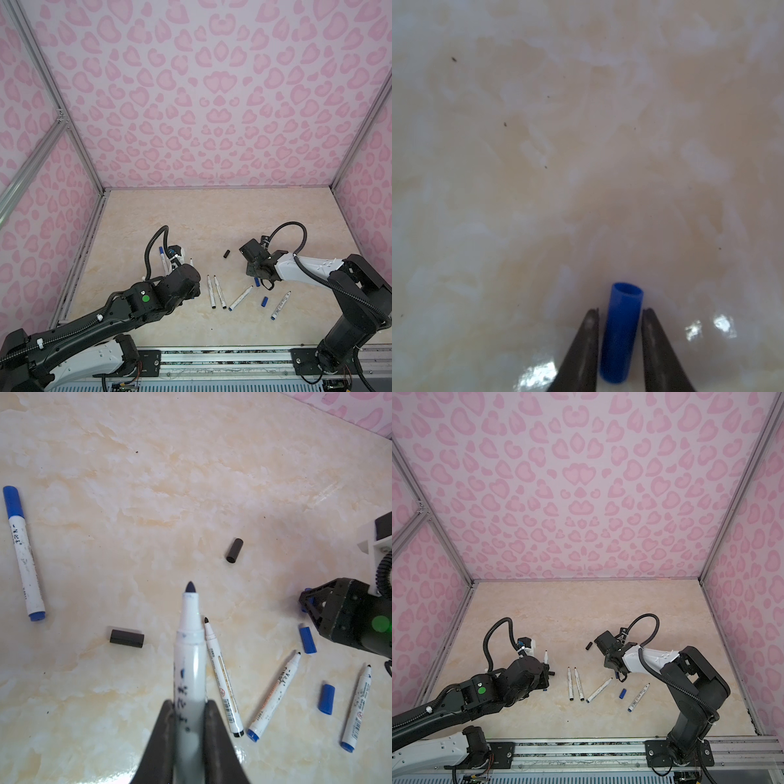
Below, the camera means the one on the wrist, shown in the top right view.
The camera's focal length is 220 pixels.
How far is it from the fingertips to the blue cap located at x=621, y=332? 0.005 meters.
